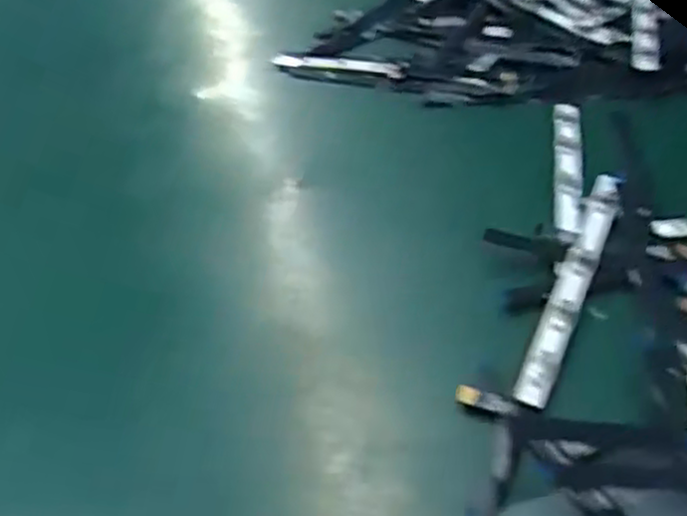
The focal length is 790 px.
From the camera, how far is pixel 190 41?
0.34 m

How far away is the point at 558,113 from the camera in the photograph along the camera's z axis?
0.598ft

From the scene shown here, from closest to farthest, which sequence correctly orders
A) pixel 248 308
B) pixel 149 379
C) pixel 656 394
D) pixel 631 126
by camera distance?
1. pixel 656 394
2. pixel 631 126
3. pixel 248 308
4. pixel 149 379

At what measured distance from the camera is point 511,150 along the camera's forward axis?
177 millimetres

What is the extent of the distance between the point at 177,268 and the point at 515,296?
350 mm

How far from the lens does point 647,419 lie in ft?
0.38

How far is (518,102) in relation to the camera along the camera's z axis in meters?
0.19

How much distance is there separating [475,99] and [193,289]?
1.037 feet

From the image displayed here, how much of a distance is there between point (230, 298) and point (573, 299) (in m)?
0.35

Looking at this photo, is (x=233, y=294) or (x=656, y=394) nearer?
(x=656, y=394)

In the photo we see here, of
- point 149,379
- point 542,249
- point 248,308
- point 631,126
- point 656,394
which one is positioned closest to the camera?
point 656,394

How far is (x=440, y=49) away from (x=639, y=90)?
0.175ft

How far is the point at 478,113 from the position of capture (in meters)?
0.19

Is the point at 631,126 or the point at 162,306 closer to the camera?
the point at 631,126

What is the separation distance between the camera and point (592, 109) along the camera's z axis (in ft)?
0.61

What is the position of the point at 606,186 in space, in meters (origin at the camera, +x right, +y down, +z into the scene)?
(0.053, -0.014, 0.159)

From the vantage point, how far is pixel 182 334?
0.50m

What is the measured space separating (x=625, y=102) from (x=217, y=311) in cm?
33.6

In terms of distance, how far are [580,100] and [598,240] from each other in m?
0.05

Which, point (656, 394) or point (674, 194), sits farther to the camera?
point (674, 194)

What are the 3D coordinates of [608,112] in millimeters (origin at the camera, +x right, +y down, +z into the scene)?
(62, -34, 185)

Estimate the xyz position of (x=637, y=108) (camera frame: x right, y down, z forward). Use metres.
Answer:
(0.069, -0.035, 0.186)

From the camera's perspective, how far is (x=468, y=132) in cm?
18.5
